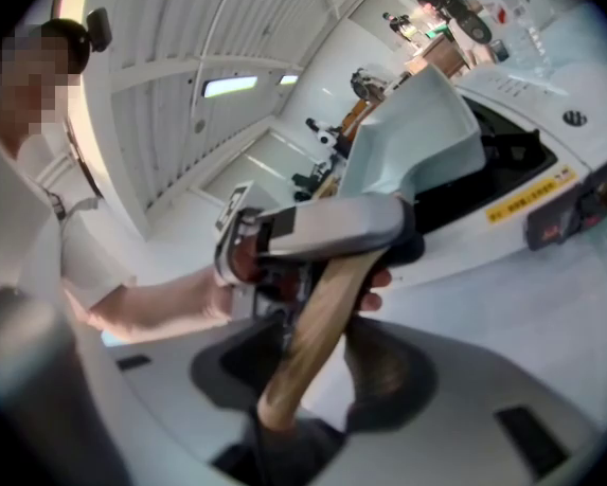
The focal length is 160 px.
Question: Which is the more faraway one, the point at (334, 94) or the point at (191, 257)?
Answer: The point at (334, 94).

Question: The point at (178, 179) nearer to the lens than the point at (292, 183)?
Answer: Yep.

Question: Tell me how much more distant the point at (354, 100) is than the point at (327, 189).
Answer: 0.50 m.

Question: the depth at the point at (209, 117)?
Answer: 2.05 m.

